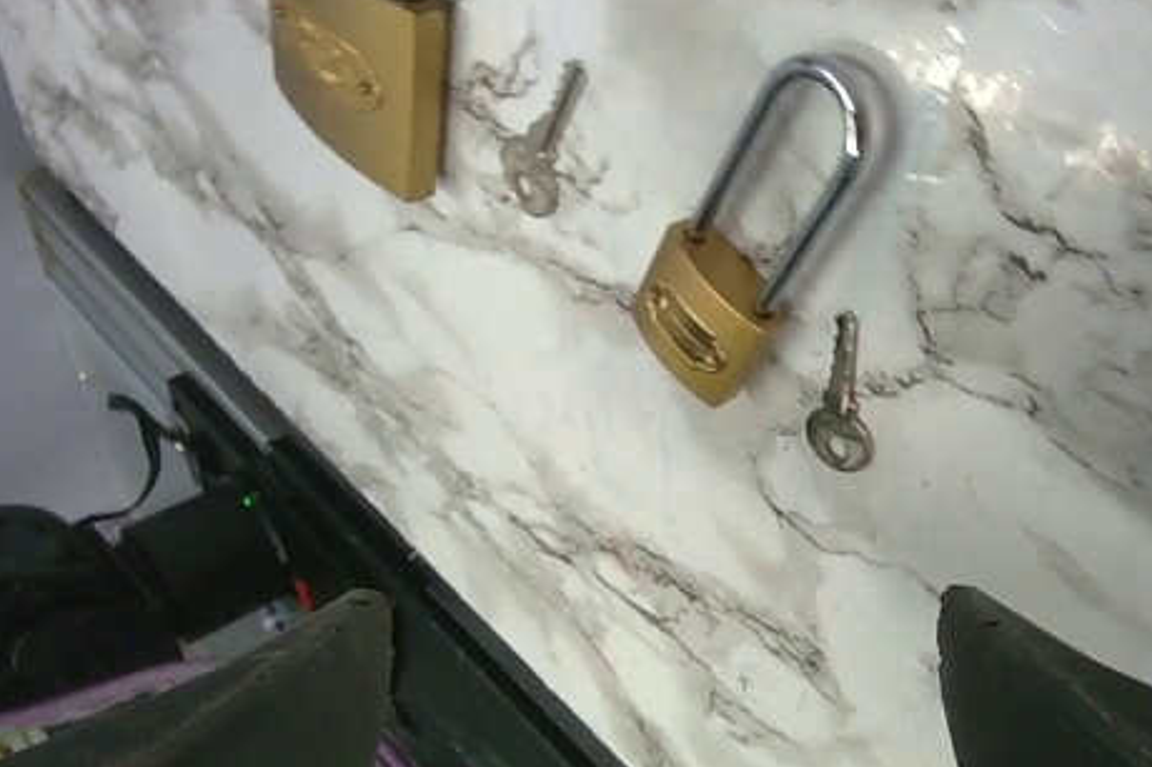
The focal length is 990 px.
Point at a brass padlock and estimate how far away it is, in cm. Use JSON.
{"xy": [709, 314], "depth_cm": 19.2}
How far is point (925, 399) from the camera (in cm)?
18.0
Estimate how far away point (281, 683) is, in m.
0.110
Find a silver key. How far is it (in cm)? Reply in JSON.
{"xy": [527, 156], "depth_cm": 23.1}
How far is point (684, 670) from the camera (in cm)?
28.1
